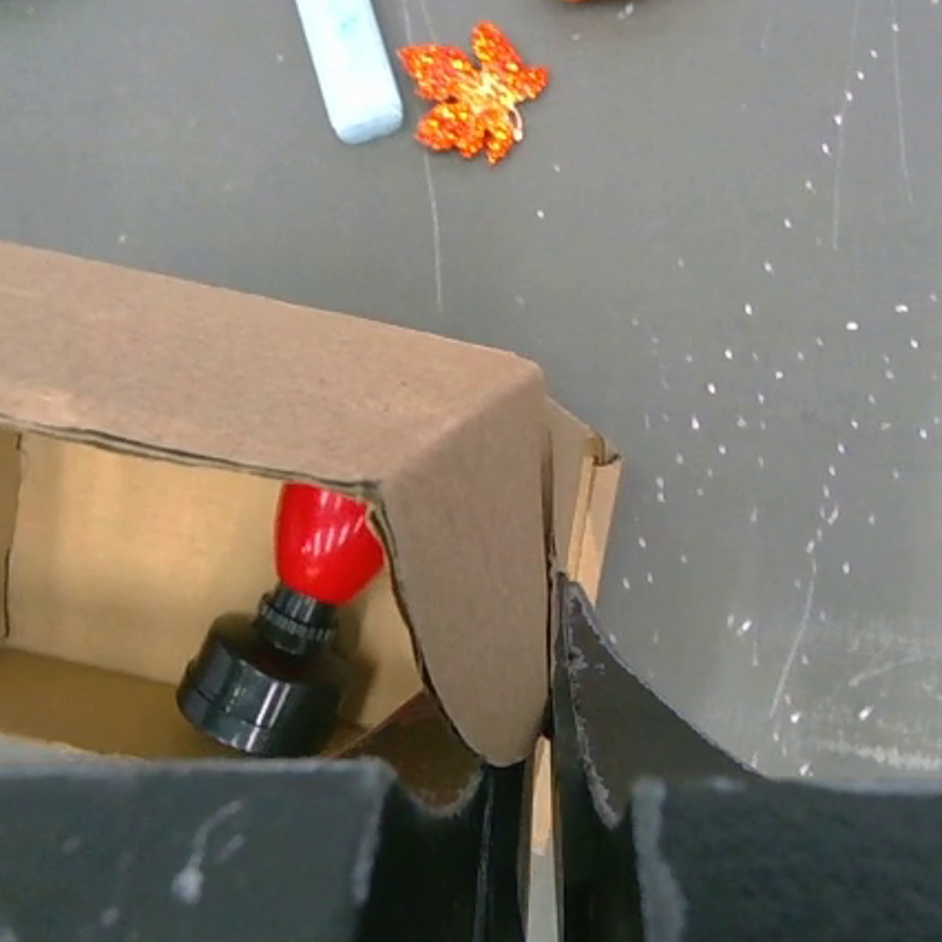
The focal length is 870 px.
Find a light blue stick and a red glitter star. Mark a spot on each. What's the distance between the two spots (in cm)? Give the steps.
Light blue stick: at (339, 27), depth ~ 27.3 cm
Red glitter star: at (472, 120), depth ~ 27.3 cm
Difference in the image plane ~ 5.2 cm
Depth difference = 27.3 - 27.3 = 0.0 cm
Total distance = sqrt(difference in the image plane**2 + depth difference**2) = sqrt(5.2**2 + 0.0**2) = 5.2 cm
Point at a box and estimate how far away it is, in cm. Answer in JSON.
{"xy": [49, 576], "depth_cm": 23.4}
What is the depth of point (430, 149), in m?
0.280
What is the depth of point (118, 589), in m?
0.233
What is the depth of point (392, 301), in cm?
27.1
